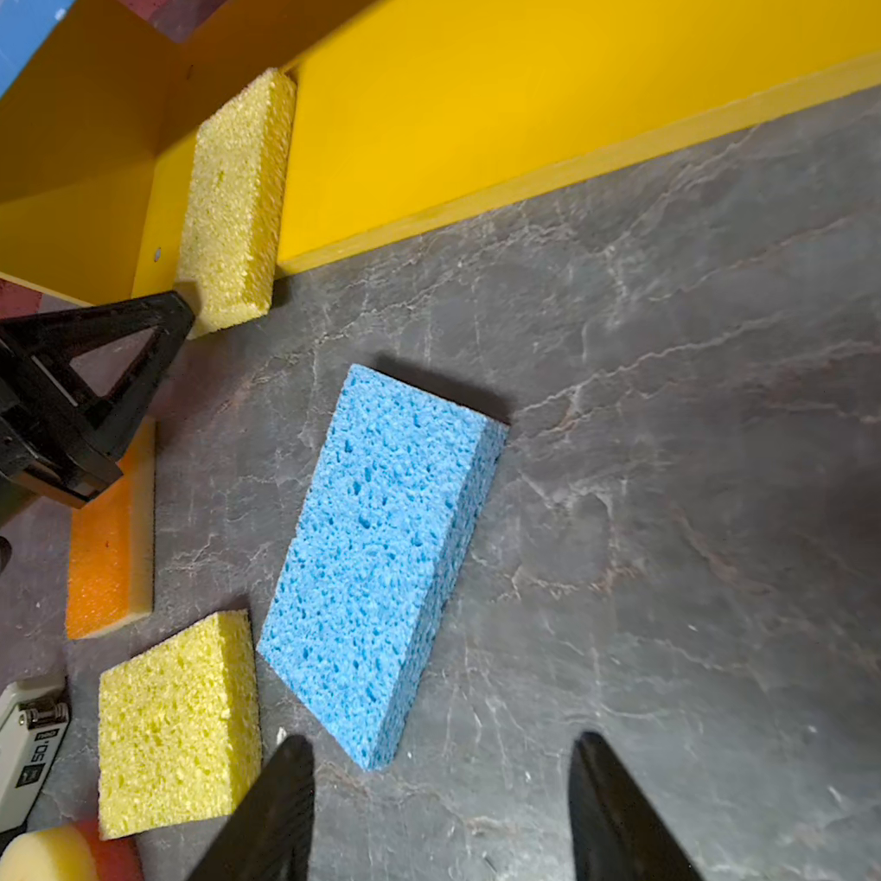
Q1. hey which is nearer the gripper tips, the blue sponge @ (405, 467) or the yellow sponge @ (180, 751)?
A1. The blue sponge

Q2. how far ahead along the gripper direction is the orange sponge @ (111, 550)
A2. 20.9 cm

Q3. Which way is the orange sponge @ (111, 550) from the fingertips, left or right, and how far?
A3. 18.5 cm left

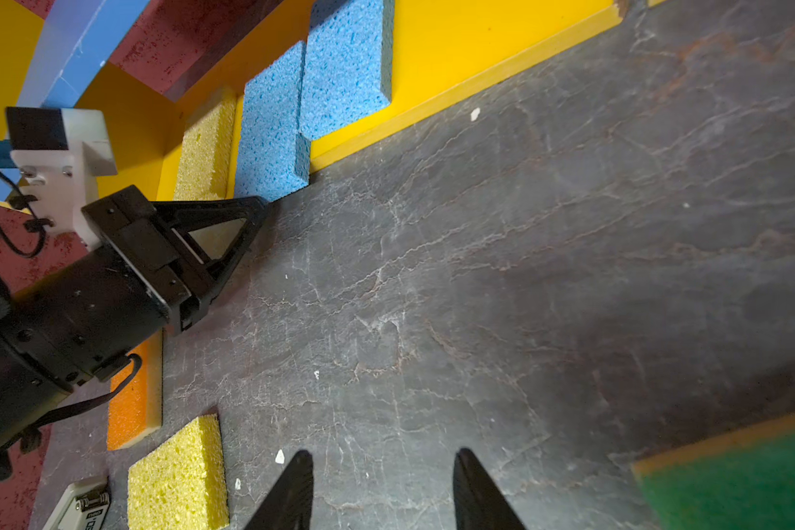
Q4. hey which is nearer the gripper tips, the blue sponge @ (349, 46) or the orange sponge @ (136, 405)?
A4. The blue sponge

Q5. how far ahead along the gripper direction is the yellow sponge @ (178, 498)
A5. 9.2 cm

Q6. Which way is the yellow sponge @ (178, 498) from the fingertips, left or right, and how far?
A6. 15.4 cm left

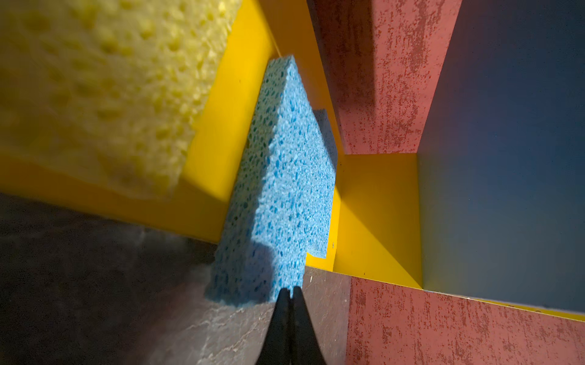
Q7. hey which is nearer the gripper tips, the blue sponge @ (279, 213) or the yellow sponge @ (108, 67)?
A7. The blue sponge

